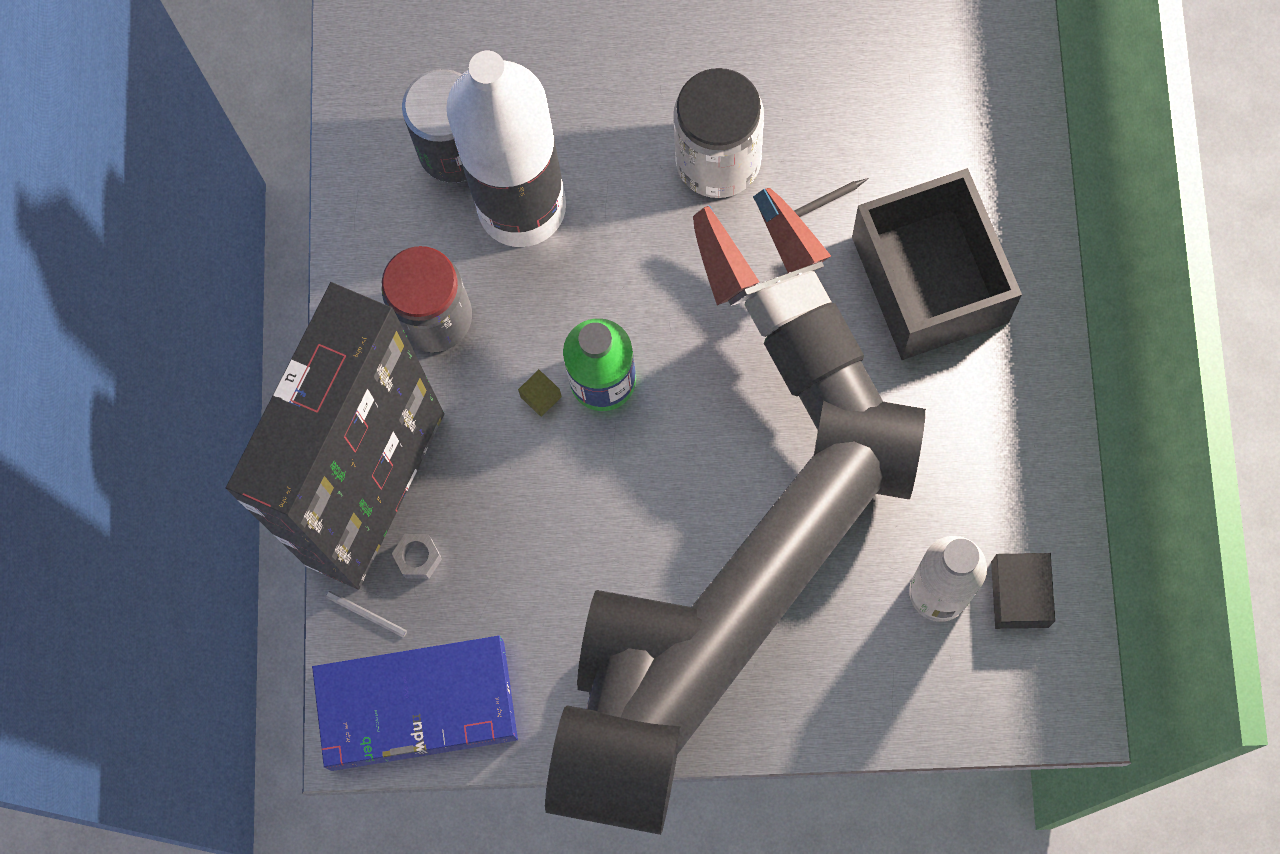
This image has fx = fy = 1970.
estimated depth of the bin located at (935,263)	1.91 meters
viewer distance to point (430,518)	1.86 meters
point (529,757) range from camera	1.80 meters
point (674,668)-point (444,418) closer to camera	Point (674,668)
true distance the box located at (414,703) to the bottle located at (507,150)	0.50 meters
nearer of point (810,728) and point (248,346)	Point (810,728)
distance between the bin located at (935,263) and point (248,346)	1.12 meters
